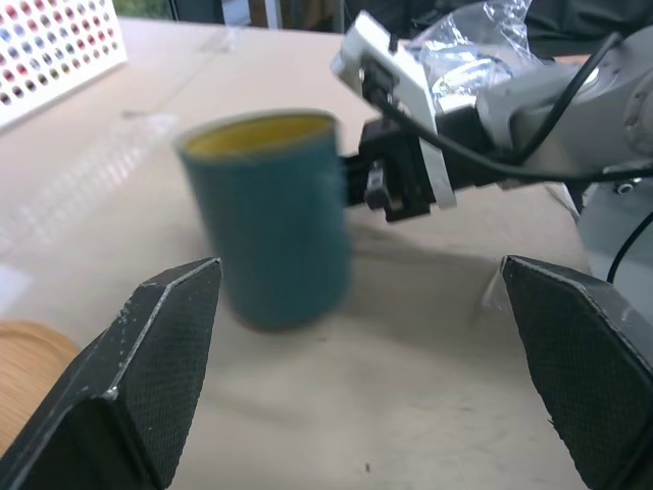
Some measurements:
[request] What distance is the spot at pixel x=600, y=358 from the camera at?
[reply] 6.6 cm
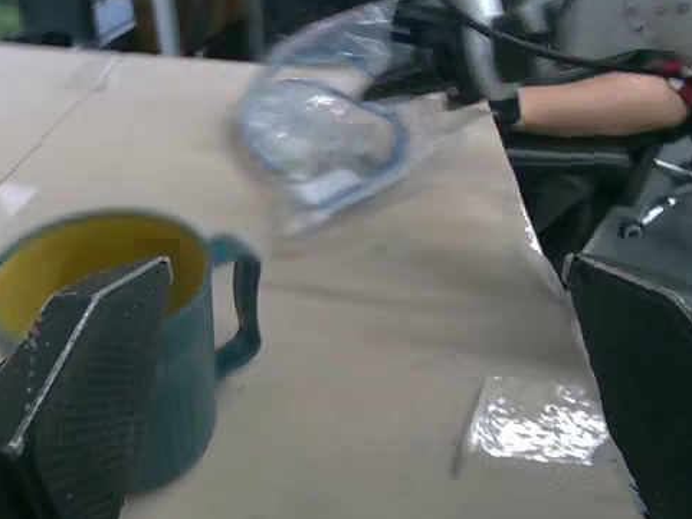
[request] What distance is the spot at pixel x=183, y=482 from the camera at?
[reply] 23.4 cm
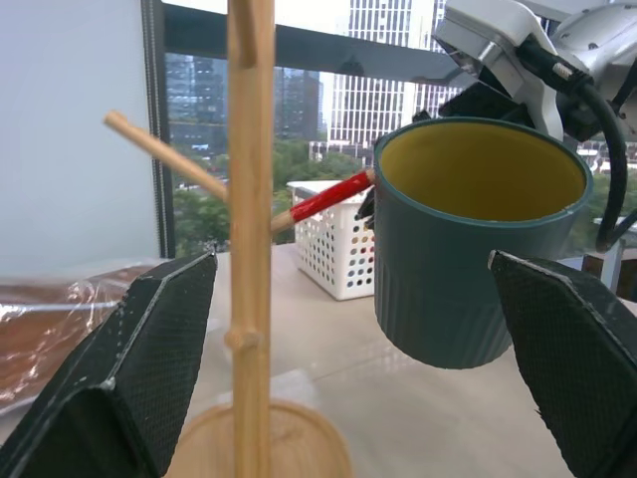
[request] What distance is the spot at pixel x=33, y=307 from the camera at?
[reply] 28.7 cm
